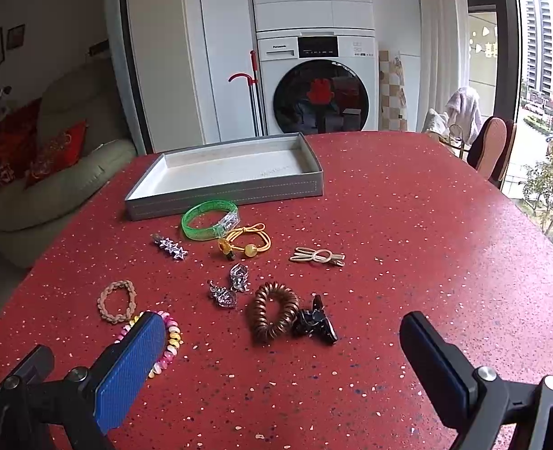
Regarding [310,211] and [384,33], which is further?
[384,33]

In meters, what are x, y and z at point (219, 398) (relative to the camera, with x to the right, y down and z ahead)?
(-0.041, 0.122, 0.167)

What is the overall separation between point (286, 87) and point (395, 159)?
1.005 m

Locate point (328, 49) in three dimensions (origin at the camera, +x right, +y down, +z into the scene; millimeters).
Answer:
(252, -871, 1165)

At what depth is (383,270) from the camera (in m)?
0.257

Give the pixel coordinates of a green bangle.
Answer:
[209,220]

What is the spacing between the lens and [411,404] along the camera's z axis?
0.474ft

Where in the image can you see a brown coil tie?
(273,311)

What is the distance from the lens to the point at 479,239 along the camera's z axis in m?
0.272

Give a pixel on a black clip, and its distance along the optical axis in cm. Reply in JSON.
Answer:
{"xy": [316, 325], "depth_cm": 20.0}

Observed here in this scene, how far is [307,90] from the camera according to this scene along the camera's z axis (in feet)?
4.256

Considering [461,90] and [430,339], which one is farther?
[461,90]

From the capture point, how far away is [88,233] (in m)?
0.380

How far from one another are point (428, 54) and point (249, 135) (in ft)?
3.438

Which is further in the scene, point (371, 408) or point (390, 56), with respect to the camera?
point (390, 56)

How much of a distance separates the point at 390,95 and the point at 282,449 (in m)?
1.601

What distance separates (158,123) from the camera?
1.132 meters

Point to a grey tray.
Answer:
(225,179)

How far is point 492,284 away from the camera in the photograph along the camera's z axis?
0.216 meters

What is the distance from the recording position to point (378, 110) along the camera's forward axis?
1.385 m

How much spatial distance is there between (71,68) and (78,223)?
7.090 ft
